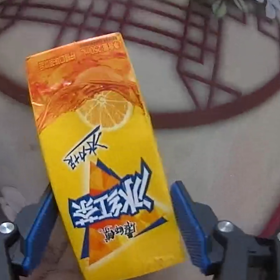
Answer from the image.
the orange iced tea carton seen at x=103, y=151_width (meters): 0.056
